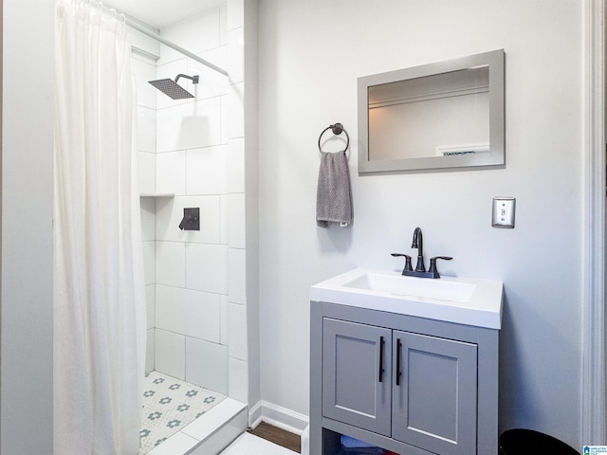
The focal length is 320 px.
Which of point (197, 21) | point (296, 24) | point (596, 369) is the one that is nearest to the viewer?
point (596, 369)

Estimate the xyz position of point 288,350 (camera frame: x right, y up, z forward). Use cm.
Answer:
(-9, -71, 183)

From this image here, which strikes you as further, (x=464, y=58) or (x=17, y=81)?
(x=464, y=58)

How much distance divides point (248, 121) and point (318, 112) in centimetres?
42

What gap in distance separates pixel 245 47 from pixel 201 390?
6.96 ft

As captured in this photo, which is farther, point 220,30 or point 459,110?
point 220,30

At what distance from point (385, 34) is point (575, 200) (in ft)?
3.62

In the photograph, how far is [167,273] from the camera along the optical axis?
224 centimetres

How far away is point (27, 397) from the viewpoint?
86cm

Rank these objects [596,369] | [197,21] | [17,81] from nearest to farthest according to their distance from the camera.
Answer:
[17,81]
[596,369]
[197,21]

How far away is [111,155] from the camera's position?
1306mm

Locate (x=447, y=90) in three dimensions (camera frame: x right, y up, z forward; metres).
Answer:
(0.65, 0.62, 1.44)

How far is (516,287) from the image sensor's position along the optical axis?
1.32 meters

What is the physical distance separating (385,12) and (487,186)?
96 cm

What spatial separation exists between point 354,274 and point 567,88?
1.12m

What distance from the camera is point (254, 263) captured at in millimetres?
1893

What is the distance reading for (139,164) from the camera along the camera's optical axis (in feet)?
7.10

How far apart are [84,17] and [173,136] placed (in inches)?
39.2

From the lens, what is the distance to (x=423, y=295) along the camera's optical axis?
1389 millimetres

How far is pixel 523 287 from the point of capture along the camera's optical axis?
1308 mm

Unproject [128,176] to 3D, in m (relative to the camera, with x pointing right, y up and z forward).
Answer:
(-0.76, 0.22, 1.38)

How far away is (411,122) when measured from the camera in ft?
4.98

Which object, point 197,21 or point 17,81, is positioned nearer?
point 17,81
